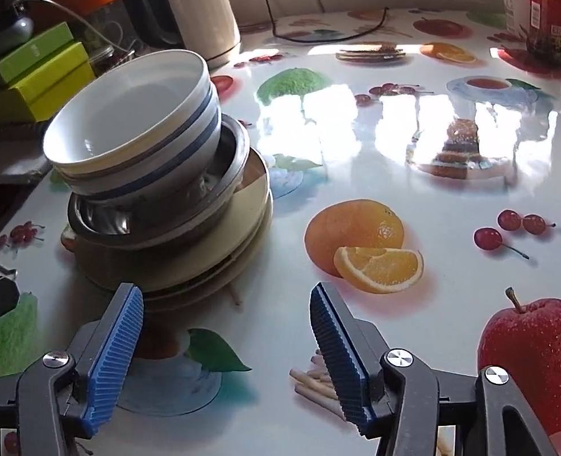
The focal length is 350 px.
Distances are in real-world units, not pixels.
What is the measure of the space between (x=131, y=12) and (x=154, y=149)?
0.30 metres

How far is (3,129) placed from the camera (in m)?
0.47

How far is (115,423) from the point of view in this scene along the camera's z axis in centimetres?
16.2

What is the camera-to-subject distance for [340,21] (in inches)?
20.15

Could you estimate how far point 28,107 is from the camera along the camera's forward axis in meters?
0.40

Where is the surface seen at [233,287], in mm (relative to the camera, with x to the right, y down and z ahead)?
(-28, 38, 214)

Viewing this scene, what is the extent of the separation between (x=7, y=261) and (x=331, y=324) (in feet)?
1.09

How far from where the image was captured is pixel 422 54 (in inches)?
14.93

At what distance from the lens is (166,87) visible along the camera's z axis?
20.0cm

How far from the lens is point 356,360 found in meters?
0.08

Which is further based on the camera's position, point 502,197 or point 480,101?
point 480,101

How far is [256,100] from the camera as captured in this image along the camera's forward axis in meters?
0.36

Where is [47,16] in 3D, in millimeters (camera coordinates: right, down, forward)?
(-410, -383, 440)

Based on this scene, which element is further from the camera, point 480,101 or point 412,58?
point 412,58

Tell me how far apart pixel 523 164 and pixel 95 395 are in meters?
0.30

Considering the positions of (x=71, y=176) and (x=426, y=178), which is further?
(x=426, y=178)

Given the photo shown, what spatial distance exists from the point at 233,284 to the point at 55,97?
18.05 inches

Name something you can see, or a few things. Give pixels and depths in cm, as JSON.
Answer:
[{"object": "steel bowl", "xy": [134, 219], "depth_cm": 18.3}]
